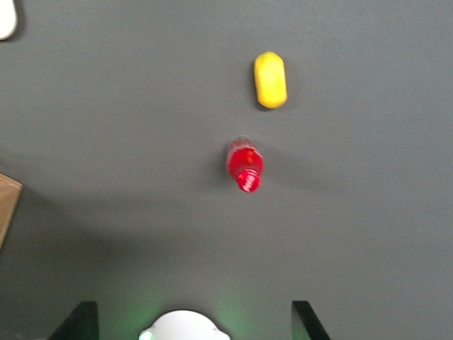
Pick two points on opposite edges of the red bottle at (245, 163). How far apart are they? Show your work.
Physical size ≈ 5.2 cm
Endpoints: (229, 173), (261, 155)
Size in pixels = √((261 - 229)² + (173 - 155)²) = 37 px
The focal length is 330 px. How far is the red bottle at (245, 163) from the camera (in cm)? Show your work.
Distance from the camera = focal length × physical size / size in pixels = 330 × 5.2 / 37 = 46.4 cm
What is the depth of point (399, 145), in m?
0.558
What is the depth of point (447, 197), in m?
0.587
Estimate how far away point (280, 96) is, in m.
0.498
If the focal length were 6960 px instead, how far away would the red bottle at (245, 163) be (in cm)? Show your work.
Distance from the camera = focal length × physical size / size in pixels = 6960 × 5.2 / 37 = 978.2 cm
